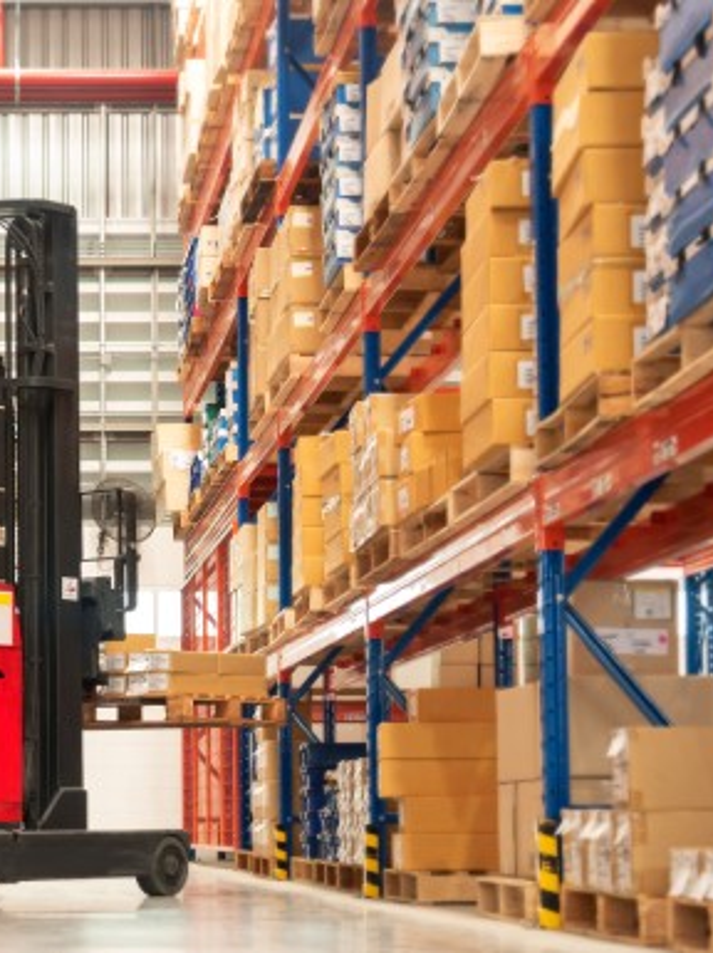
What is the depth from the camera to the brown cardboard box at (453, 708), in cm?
1147.7
